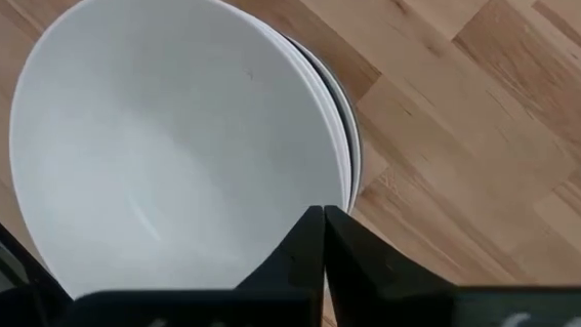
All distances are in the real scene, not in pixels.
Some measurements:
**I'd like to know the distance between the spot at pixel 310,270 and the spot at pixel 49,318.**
approximately 0.47 m

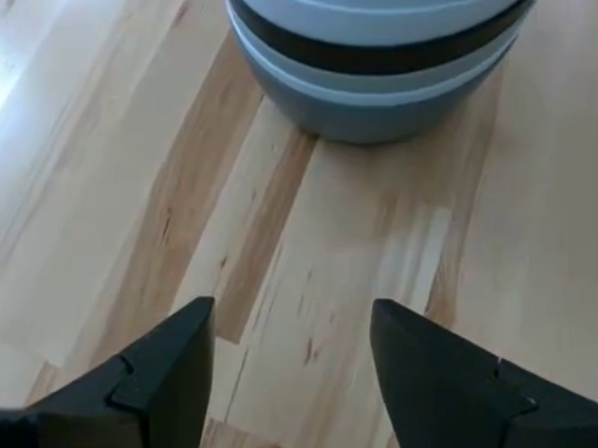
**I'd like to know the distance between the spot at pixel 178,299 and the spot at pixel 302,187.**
approximately 0.10 m

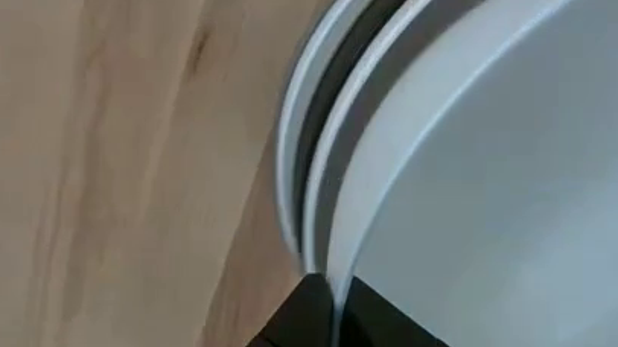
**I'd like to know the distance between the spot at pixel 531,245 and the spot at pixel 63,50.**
approximately 0.18 m

